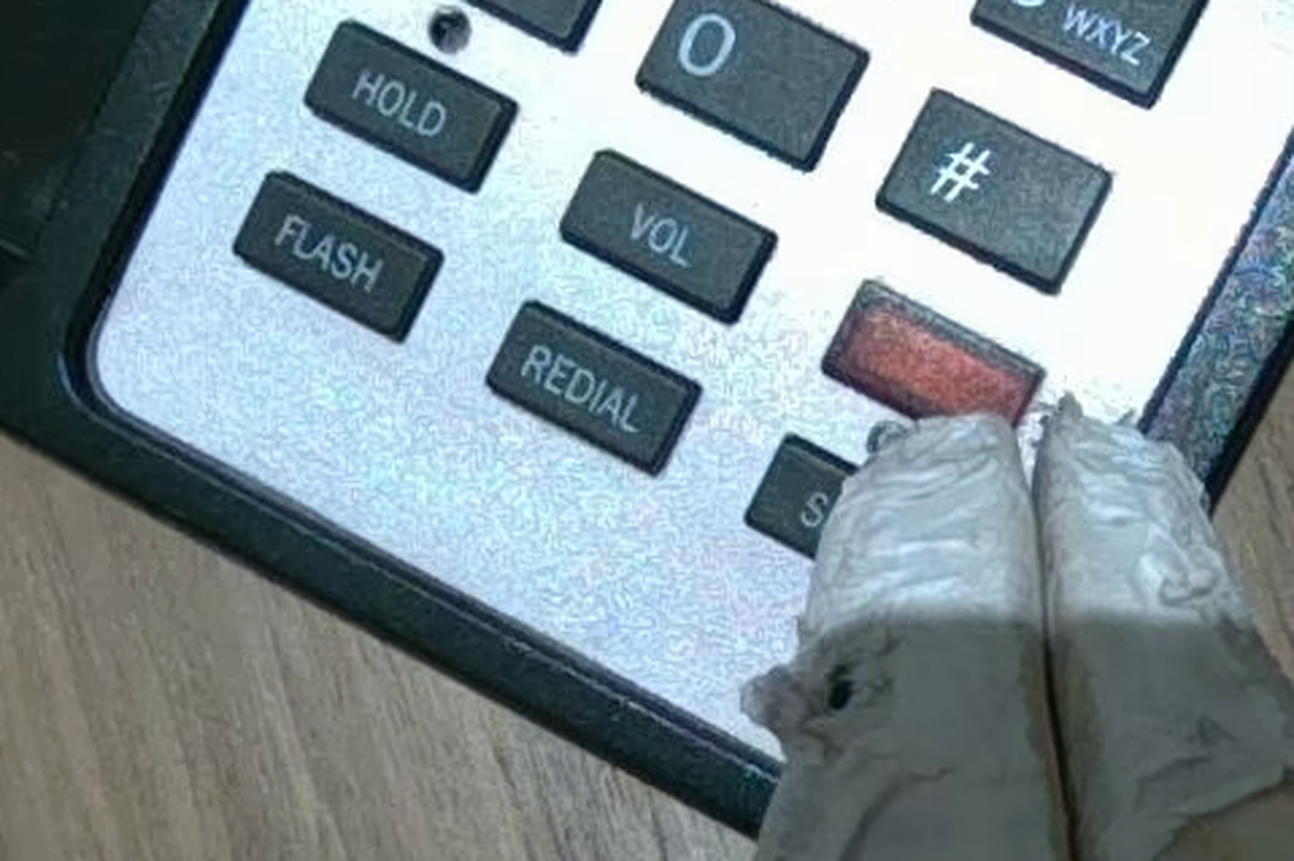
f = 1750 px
Actual length of the keys, please. A rough figure will do.
Answer:
Approximately 15 mm.
Calculate the distance from the keys to the red key. A rough figure will do.
Answer:
Approximately 24 mm.
What's the depth of the keys in this frame? A rough figure will do.
Answer:
Approximately 128 mm.
